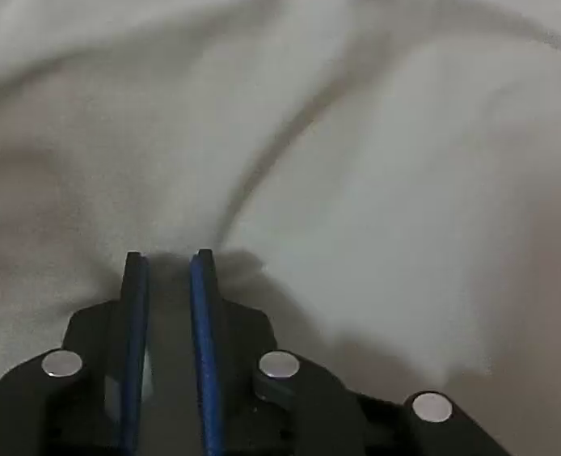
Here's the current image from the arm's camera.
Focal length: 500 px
Input: At what distance from the camera does the surface at (30, 276) appear in cm?
Output: 11.1 cm.
Input: What distance separates the surface at (6, 251) from the camera in cm?
Output: 11.1 cm.
Input: what is distance between the surface at (6, 251) and the surface at (419, 170)
Measure in cm.
Output: 11.3 cm.
Input: please estimate depth for the surface at (351, 116)
Measure in cm.
Output: 14.0 cm.
Input: which one is more distant the surface at (121, 351) or the surface at (419, 170)
Output: The surface at (419, 170).
